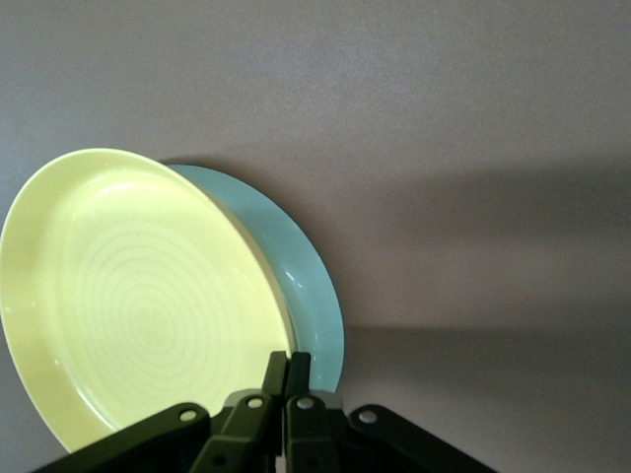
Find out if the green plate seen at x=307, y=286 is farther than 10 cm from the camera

Yes.

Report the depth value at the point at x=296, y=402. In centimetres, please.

11.8 cm.

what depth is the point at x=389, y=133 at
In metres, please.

0.164 m.

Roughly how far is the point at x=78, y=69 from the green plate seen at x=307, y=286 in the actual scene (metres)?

0.172 m.

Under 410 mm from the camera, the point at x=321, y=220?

Yes.

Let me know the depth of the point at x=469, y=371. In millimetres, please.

179 mm.

